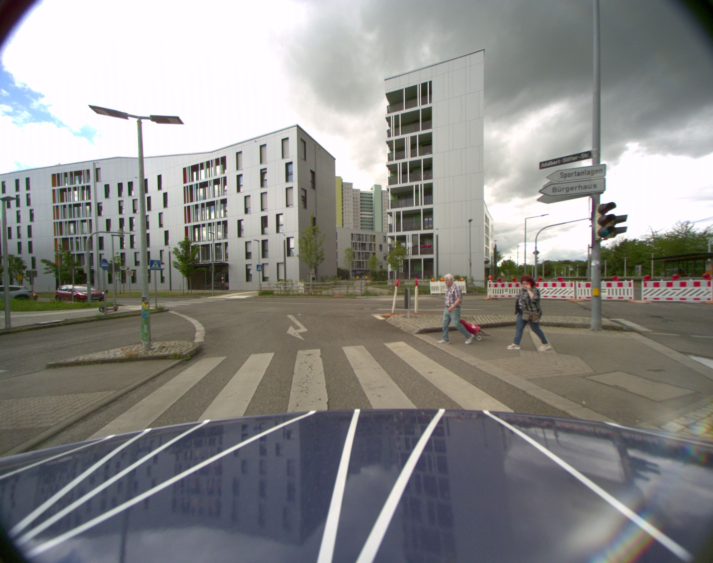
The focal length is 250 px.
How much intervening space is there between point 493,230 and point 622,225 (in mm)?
78139

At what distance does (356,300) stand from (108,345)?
1335 centimetres

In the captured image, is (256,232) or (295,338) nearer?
(295,338)

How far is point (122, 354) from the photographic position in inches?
233

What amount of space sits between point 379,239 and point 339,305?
65.4 m

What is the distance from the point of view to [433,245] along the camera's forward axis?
97.9 ft

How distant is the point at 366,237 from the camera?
252 feet

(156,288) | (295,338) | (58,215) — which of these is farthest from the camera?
(58,215)

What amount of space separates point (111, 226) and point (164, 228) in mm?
12794

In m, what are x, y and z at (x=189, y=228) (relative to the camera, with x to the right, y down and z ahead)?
(-23.67, -7.85, 35.21)

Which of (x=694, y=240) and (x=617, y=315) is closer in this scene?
(x=617, y=315)

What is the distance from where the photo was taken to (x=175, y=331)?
9118 millimetres

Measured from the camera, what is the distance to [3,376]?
5029 mm

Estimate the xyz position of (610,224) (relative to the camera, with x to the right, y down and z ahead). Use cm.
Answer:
(597, -142, 590)

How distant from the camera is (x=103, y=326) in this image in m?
10.7

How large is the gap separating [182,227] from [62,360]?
118 feet

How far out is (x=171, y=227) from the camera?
36.7 metres

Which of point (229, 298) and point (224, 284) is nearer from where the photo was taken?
point (229, 298)

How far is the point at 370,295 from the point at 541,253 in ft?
52.2

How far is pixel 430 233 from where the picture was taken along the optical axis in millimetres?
28035

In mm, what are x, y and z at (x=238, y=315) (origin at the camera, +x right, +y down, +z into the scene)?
(-5996, 1574, 12579)

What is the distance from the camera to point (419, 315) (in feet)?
37.2

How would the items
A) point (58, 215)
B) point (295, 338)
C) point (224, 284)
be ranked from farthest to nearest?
point (58, 215) → point (224, 284) → point (295, 338)
